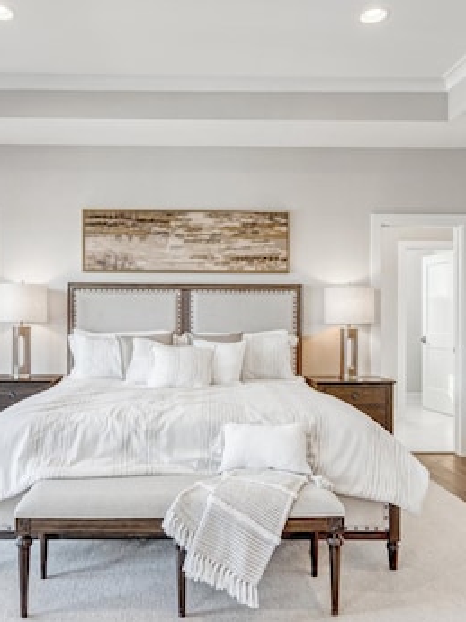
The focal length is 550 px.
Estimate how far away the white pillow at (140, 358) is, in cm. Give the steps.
Endpoints: (147, 337), (132, 384)
Physical size ≈ 36.2 cm
Size in the image = √((147 - 132)² + (384 - 337)²) = 49 px
Depth = focal length × physical size / size in the image = 550 × 36.2 / 49 = 406.3 cm
